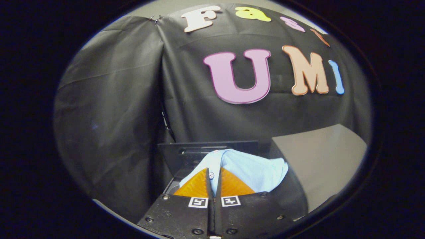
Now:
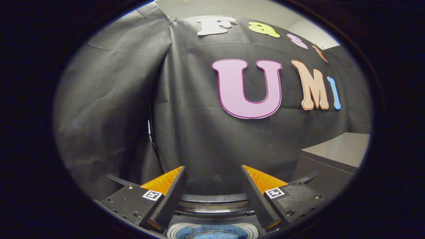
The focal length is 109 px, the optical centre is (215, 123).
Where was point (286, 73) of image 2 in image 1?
[276, 60]
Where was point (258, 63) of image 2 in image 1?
[246, 53]
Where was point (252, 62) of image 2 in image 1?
[240, 53]
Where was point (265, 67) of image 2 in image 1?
[253, 57]
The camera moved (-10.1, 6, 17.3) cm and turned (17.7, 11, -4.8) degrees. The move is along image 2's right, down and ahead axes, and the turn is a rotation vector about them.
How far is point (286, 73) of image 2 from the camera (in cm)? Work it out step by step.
Same point in image 1: (276, 60)
Lens distortion: too large to triangulate
Depth by eye ≈ 39.5 cm
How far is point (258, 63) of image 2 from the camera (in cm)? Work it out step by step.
Same point in image 1: (246, 53)
Lens distortion: too large to triangulate
Depth by eye ≈ 38.9 cm
